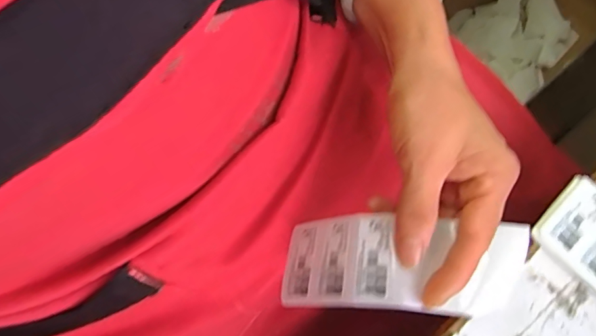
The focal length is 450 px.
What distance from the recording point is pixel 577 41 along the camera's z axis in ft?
3.348

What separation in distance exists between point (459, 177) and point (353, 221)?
6.8 centimetres

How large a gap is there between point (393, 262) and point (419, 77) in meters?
0.103

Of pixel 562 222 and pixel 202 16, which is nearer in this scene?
pixel 202 16

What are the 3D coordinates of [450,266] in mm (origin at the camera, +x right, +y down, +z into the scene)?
(81, 52, 228)

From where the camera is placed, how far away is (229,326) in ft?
1.059

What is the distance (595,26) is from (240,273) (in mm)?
1081

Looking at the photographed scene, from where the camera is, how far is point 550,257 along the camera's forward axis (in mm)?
278

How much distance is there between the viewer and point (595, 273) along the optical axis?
10.48 inches

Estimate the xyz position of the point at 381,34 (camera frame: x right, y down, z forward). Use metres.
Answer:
(0.055, -0.085, 0.282)

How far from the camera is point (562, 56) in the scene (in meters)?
1.010

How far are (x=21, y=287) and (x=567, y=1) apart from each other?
3.895 ft

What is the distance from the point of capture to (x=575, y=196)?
0.907 ft

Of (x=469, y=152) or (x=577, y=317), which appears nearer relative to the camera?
(x=469, y=152)

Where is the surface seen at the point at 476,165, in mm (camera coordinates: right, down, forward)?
(96, -1, 229)

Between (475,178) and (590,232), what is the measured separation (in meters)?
0.110

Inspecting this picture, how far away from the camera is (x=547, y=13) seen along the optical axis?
1.028 m

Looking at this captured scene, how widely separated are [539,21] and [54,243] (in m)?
1.132

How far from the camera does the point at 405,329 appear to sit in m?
0.320

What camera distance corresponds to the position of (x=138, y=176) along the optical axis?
227 millimetres

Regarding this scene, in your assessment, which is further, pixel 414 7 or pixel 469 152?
pixel 414 7
